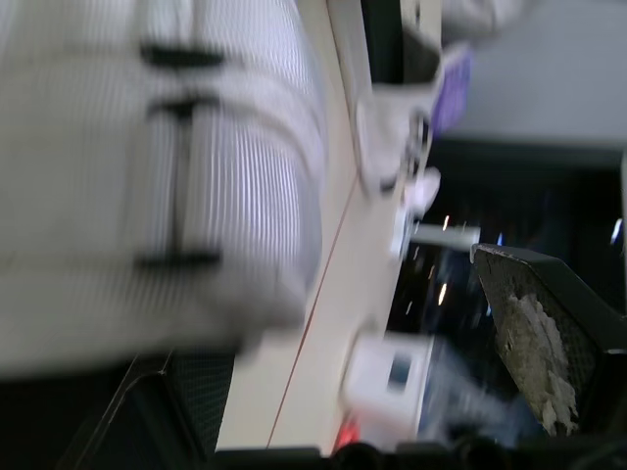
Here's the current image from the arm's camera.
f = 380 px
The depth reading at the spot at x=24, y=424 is 5.6 cm.
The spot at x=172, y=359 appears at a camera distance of 6.1 cm.
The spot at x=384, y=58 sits 27.3 cm from the camera.
